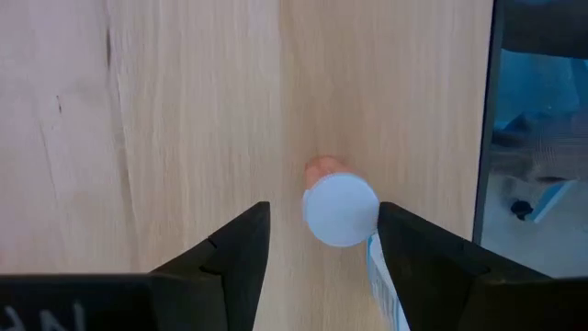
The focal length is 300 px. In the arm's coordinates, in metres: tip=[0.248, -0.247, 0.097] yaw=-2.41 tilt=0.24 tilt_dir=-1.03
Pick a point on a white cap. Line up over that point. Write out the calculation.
White cap: pixel (340, 201)
Where the gripper would land: (324, 220)
Offset right in the picture ≈ 0.005 m
Offset up in the picture ≈ 0.007 m
Picture right, in the arm's axes = (cos(yaw), sin(yaw)) = (cos(-2.41), sin(-2.41)) = (-0.744, -0.668)
Picture up, in the arm's axes = (-sin(yaw), cos(yaw)) = (0.668, -0.744)
Move = offset right · picture right + offset up · picture up = 0.005 · (-0.744, -0.668) + 0.007 · (0.668, -0.744) = (0.001, -0.009) m
Goal = tip + move = (0.248, -0.247) + (0.001, -0.009) = (0.249, -0.256) m
Length of the move = √(0.001² + (-0.009)²) = 0.009 m
Lined up before moving (within 0.02 m)? 0.009 < 0.02, so yes
